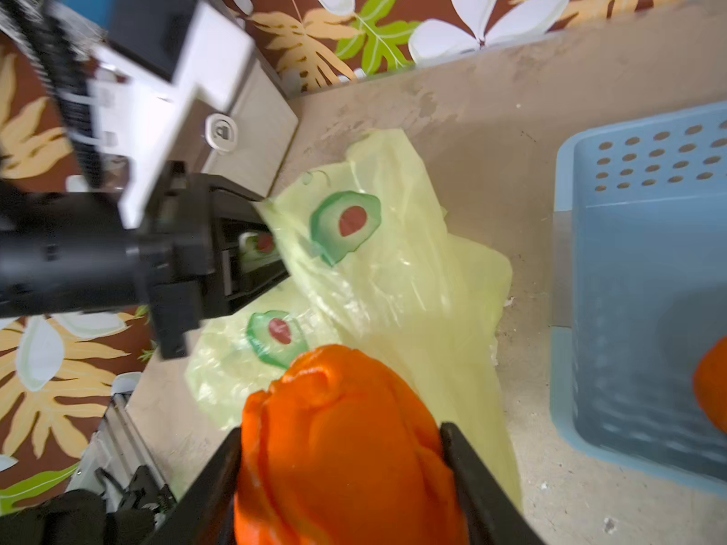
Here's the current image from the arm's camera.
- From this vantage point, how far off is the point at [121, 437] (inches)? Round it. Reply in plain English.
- The camera is separated from the point at [121, 437] by 21 inches.
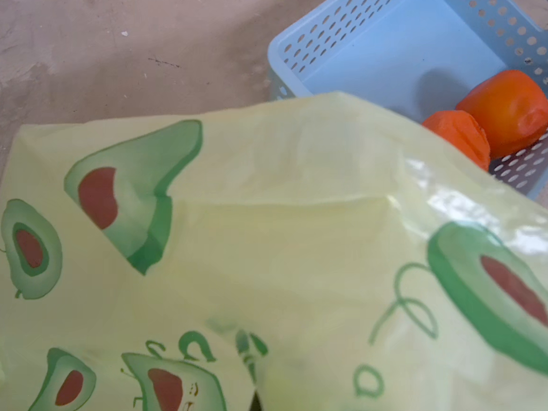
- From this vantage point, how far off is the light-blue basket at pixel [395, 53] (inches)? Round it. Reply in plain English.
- The camera is separated from the light-blue basket at pixel [395, 53] by 14 inches.
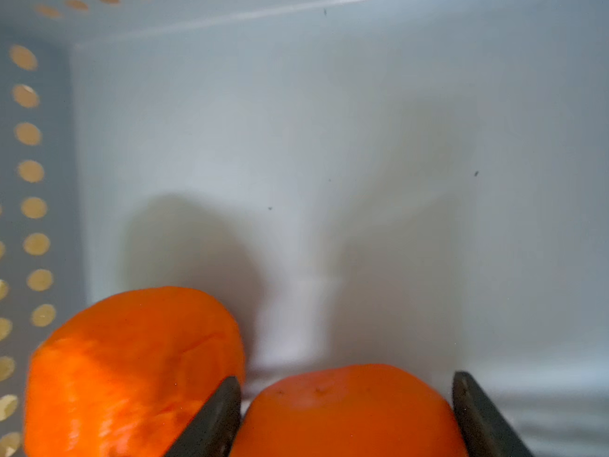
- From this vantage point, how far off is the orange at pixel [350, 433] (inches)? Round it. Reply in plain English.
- The camera is separated from the orange at pixel [350, 433] by 3 inches.
